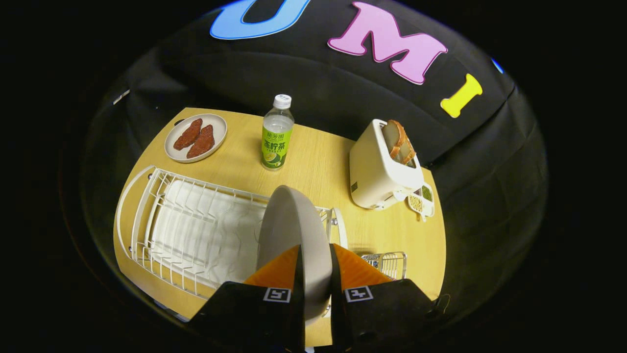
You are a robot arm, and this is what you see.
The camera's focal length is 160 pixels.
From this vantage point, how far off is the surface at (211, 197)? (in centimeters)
28.1
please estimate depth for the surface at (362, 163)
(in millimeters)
358
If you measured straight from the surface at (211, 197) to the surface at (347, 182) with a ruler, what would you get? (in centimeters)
33.1
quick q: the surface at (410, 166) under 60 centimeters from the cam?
yes
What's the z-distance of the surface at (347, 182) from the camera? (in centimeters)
42.0
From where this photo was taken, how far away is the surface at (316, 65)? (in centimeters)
33.9
